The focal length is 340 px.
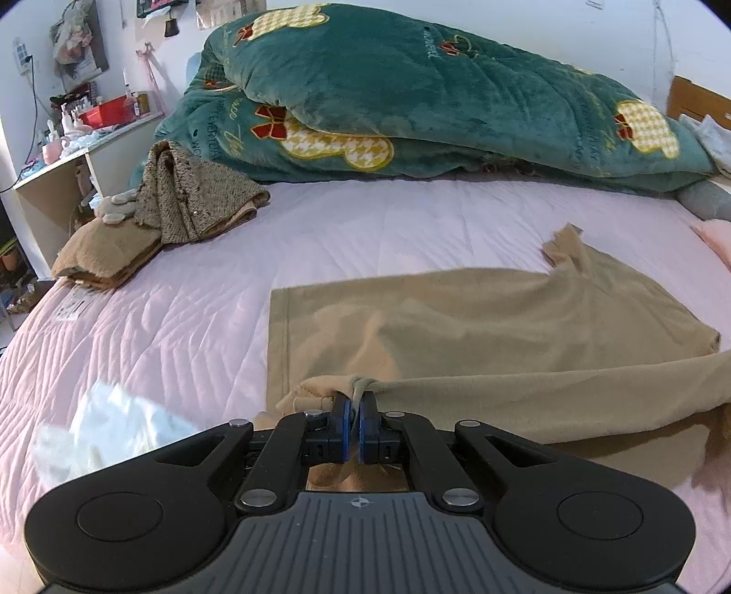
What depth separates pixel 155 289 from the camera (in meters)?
0.418

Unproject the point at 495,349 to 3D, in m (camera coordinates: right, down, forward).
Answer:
(0.128, 0.031, 0.310)

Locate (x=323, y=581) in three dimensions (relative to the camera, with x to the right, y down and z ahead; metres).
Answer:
(-0.006, 0.039, 0.039)

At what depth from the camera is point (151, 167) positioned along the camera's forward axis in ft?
1.452

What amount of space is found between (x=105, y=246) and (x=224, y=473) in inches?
19.33

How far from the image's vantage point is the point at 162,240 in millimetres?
474

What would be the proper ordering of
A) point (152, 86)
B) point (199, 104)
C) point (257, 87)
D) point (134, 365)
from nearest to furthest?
point (134, 365)
point (257, 87)
point (199, 104)
point (152, 86)

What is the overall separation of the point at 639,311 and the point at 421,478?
44.8cm

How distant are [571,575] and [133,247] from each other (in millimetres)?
571

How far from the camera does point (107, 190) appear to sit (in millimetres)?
885

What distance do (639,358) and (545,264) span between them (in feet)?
0.670

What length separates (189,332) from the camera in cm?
35.6

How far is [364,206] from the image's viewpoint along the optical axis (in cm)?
57.1

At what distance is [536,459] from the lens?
0.231 feet

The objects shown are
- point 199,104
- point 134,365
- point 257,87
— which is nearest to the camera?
point 134,365

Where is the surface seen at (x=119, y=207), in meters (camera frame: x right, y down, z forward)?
(-0.381, -0.172, 0.417)

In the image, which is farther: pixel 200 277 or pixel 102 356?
pixel 200 277

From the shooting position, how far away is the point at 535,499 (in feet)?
0.180

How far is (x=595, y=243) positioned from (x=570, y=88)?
1.413 ft

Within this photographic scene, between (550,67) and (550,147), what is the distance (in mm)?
280

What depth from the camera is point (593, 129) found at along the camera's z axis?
0.572m

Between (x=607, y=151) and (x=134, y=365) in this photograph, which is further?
(x=607, y=151)
